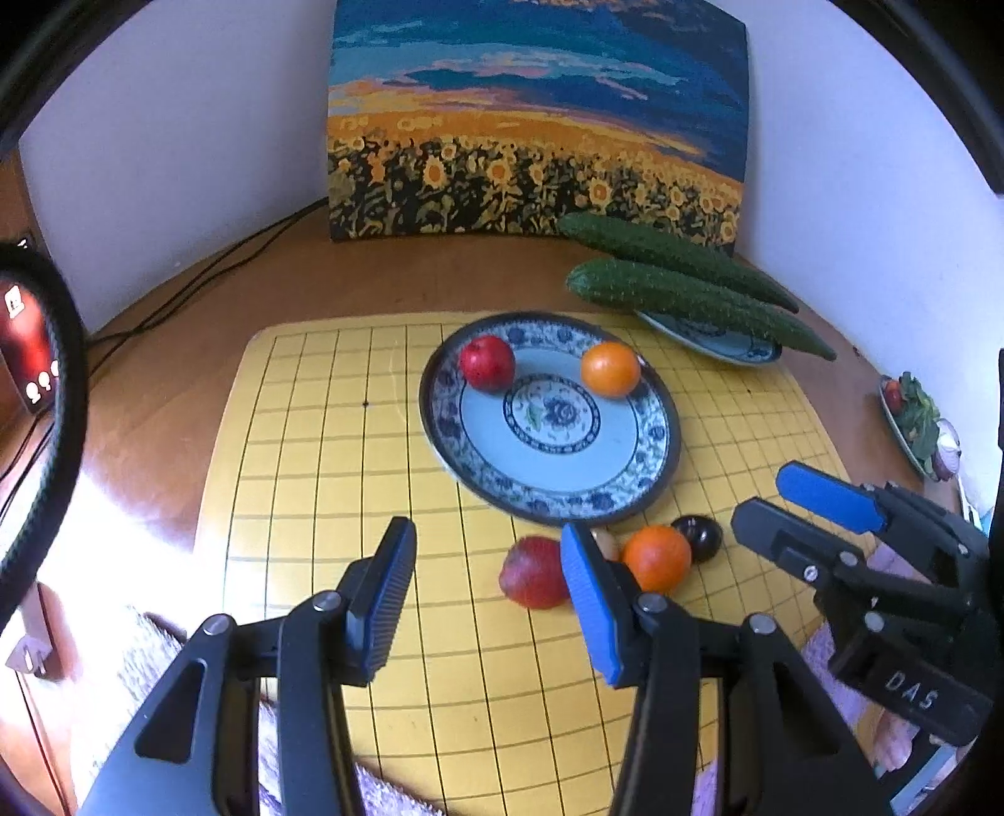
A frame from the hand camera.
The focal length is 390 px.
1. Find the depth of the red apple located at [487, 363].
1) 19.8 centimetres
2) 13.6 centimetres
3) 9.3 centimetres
1) 19.8 centimetres
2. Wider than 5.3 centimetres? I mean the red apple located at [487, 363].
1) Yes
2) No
2) No
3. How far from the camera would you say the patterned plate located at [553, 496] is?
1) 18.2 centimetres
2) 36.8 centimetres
1) 18.2 centimetres
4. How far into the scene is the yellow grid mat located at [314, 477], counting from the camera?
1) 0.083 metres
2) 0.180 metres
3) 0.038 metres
2) 0.180 metres
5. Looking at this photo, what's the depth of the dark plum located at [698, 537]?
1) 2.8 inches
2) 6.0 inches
2) 6.0 inches
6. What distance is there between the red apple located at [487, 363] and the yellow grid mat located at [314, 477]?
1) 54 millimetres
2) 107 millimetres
2) 107 millimetres
